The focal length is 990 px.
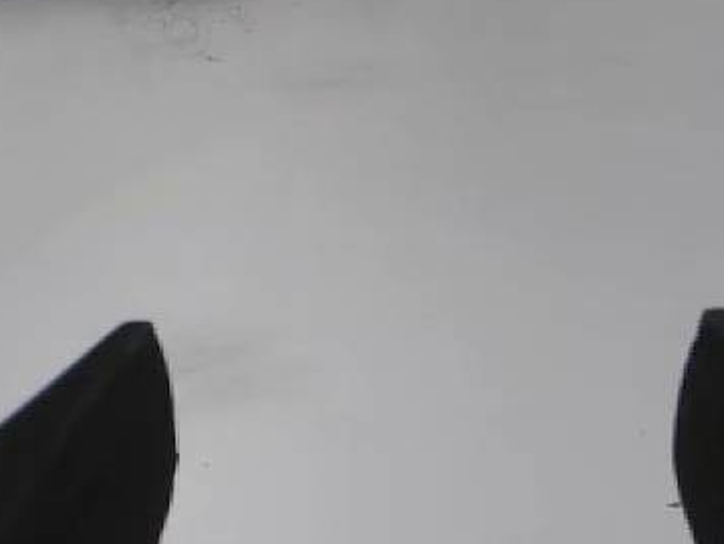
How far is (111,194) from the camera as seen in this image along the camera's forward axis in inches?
15.87

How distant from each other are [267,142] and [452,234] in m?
0.091

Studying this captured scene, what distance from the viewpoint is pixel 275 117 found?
1.402 feet

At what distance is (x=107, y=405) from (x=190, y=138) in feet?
1.088

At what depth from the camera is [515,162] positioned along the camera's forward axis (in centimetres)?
41.0

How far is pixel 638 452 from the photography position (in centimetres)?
33.3

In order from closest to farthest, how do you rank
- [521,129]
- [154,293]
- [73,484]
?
[73,484], [154,293], [521,129]

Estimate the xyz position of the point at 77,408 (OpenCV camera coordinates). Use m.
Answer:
(-0.027, 0.013, 0.098)

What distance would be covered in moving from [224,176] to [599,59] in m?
0.180

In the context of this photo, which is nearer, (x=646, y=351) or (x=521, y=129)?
(x=646, y=351)

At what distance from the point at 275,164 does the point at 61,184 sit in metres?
0.084

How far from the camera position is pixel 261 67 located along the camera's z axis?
1.463 feet

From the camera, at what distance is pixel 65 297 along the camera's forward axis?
375mm

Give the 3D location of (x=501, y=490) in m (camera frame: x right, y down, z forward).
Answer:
(0.045, 0.071, 0.327)

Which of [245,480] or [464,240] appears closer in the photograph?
[245,480]

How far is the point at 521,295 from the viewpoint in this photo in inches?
14.61

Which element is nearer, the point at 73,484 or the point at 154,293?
the point at 73,484

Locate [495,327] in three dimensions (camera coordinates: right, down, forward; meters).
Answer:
(0.049, 0.020, 0.363)

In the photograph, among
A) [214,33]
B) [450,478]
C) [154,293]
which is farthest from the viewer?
[214,33]

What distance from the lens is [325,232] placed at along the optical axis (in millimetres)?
390

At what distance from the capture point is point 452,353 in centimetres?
35.7

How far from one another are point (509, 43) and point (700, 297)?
0.156 metres

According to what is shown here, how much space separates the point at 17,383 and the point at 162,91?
0.482 ft
